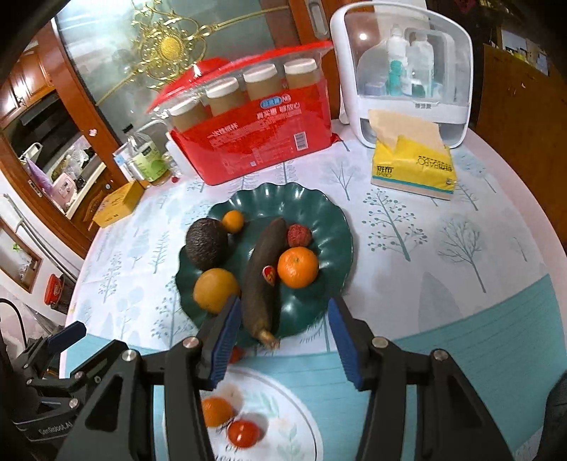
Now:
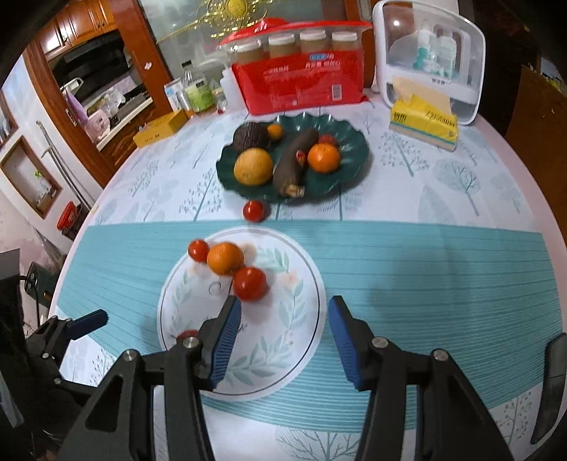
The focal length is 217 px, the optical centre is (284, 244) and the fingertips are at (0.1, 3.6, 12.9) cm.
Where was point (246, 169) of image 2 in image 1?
[207, 302]
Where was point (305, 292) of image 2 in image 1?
[300, 434]
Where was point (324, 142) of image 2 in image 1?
[296, 240]
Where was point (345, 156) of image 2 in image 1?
[324, 255]
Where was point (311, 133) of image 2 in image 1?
[277, 229]
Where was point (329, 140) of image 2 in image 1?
[301, 234]
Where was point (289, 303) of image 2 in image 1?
[286, 445]
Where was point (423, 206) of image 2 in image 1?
[423, 307]
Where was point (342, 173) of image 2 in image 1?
[324, 282]
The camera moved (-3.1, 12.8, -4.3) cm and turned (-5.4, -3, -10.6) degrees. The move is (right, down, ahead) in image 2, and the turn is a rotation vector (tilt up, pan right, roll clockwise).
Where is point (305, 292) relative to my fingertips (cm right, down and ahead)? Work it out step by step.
Same point in image 1: (300, 434)
Lens distortion: too large to triangulate
Depth by eye ≈ 21.5 cm
Right of the camera ≈ 2.2 cm
Down from the camera ≈ 4.9 cm
From the fingertips = (right, down, depth) - fingertips = (2.2, 4.9, 21.5) - (0.1, 3.6, 12.9) = (2.1, 1.3, 8.6) cm
Between the fingers? no
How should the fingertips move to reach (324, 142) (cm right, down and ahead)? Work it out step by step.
Same point in image 1: (296, 240)
Lens distortion: too large to triangulate
Depth by eye ≈ 29.8 cm
Right of the camera ≈ 6.1 cm
Down from the camera ≈ -15.4 cm
From the fingertips = (right, down, depth) - fingertips = (6.1, -15.4, 29.8) - (0.1, 3.6, 12.9) = (6.0, -19.0, 16.9) cm
Between the fingers? no
